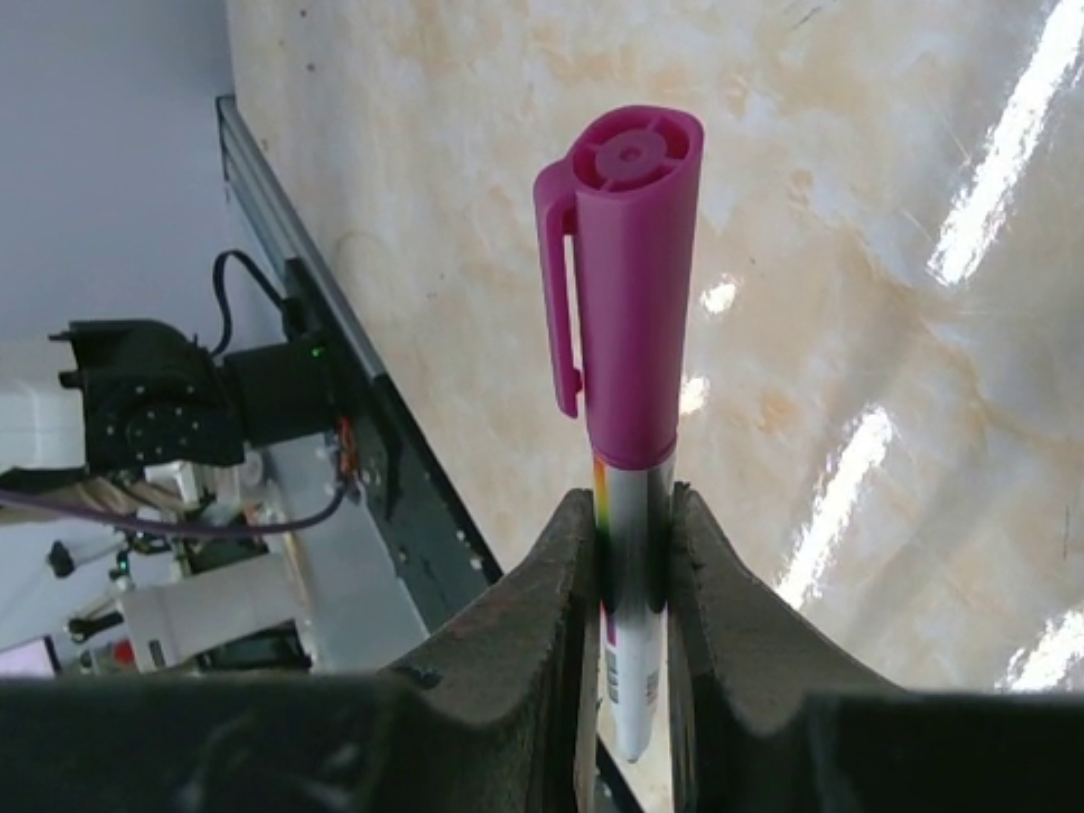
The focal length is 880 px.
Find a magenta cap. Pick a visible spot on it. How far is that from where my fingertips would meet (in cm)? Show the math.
Where the fingertips would meet: at (640, 507), depth: about 14.9 cm
Magenta cap: at (621, 191), depth: about 7.3 cm
Forward = object depth - fingertip depth = 7.3 - 14.9 = -7.6 cm
Right of the fingertips: about 0.0 cm
Down from the fingertips: about -3.7 cm
Total distance = sqrt(forward^2 + right^2 + down^2) = sqrt((-7.6)^2 + 0.0^2 + (-3.7)^2) = 8.5 cm
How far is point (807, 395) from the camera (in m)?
0.211
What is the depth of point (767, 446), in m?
0.228
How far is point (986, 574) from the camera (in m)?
0.178
